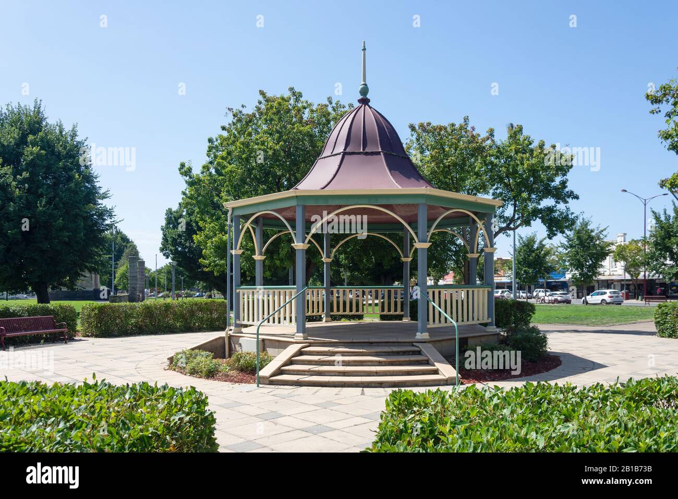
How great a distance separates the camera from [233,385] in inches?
374

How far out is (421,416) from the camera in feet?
14.1

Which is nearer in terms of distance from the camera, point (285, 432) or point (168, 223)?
point (285, 432)

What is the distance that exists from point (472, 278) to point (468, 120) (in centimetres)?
922

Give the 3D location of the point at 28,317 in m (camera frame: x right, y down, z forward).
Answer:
(-9.83, 2.15, 16.08)

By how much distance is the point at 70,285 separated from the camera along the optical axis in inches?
1019

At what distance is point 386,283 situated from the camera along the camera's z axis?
90.8 feet

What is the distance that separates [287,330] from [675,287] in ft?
205

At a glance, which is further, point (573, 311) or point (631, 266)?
point (631, 266)

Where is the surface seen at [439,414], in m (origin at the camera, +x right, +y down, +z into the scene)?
(0.88, 1.44, 4.42)

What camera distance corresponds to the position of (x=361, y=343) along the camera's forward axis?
10875mm

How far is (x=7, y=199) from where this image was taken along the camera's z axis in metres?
21.8

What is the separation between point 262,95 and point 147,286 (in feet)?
189

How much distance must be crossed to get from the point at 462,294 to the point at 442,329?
102 cm

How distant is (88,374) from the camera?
34.3 ft

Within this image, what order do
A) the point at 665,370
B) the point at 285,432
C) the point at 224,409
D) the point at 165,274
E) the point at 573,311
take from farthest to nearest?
the point at 165,274 > the point at 573,311 > the point at 665,370 > the point at 224,409 > the point at 285,432

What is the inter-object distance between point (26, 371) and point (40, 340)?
6.66 meters

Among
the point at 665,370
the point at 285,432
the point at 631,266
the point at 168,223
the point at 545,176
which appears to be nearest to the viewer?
the point at 285,432

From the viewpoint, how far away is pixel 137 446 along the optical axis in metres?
3.74

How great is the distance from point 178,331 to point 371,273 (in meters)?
11.2

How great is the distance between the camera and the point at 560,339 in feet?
57.0

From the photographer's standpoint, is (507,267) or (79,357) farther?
(507,267)

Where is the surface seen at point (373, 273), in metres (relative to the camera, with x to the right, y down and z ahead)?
(1.89, 1.32, 27.67)
